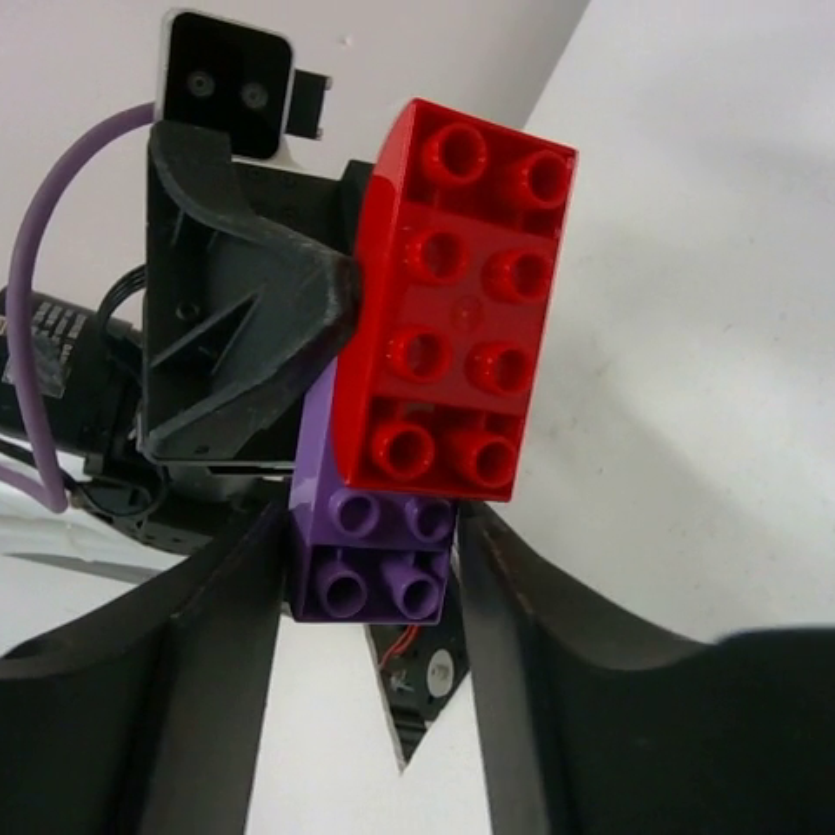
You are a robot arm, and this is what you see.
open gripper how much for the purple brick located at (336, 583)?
about 0.015 metres
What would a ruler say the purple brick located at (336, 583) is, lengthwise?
about 0.030 metres
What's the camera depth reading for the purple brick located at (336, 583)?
about 0.137 metres
